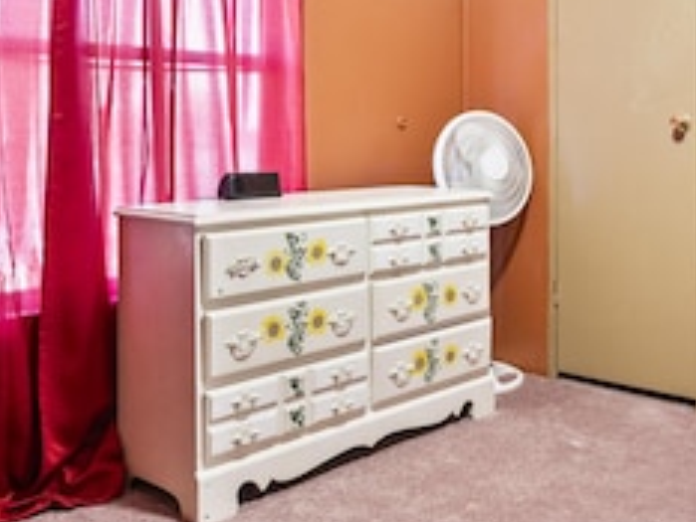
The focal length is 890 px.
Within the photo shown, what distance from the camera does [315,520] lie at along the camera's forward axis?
8.77 ft

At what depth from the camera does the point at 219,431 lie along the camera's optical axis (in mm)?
2711

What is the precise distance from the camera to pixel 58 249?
2.93m

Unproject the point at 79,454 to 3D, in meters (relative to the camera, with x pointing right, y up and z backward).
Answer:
(-0.78, -0.56, -3.02)

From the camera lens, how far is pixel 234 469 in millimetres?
2747

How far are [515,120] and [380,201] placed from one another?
42.0 inches

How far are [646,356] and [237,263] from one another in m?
1.69

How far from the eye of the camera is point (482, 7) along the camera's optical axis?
385 centimetres

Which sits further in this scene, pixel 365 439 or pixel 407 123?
pixel 407 123

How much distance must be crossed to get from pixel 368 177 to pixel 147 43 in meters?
1.10

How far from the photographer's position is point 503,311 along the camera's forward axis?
13.2 ft

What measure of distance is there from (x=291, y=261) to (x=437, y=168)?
100 centimetres

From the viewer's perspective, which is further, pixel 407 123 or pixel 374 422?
pixel 407 123

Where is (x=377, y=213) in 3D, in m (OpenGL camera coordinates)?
(0.11, 0.17, -2.99)

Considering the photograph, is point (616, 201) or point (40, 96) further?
point (616, 201)

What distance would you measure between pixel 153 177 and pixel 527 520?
1.60m

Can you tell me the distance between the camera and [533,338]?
153 inches

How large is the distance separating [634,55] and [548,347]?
1309mm

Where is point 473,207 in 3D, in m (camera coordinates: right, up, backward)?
(0.47, 0.20, -3.27)

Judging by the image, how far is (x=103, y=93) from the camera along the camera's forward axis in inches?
116

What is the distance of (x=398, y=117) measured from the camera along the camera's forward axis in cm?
378
